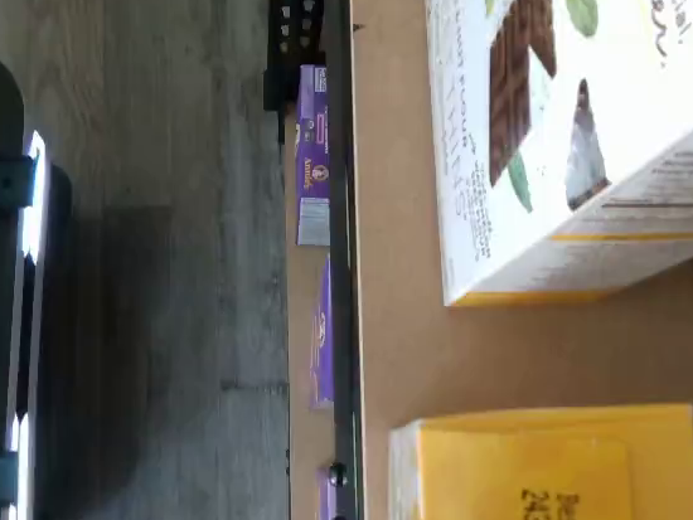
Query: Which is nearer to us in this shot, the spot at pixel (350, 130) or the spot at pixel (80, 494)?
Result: spot at pixel (350, 130)
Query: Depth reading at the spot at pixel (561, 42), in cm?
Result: 15.2
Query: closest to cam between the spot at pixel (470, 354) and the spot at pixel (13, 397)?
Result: spot at pixel (470, 354)
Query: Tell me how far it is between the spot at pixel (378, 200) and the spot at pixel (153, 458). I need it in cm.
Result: 74.5
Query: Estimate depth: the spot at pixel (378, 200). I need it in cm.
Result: 26.7
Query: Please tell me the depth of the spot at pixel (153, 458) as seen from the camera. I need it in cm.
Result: 92.0
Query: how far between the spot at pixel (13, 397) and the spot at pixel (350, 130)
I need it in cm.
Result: 45.7
